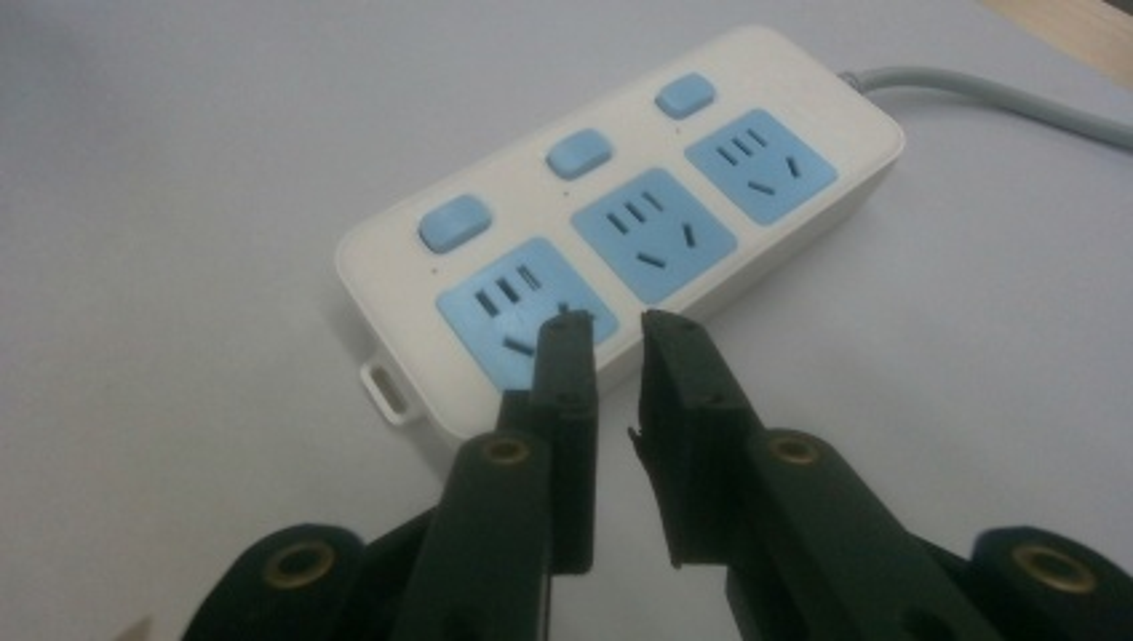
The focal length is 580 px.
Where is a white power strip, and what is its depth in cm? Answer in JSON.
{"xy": [642, 206], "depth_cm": 16.1}
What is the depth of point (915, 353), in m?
0.18
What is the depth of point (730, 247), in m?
0.16
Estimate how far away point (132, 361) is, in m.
0.17
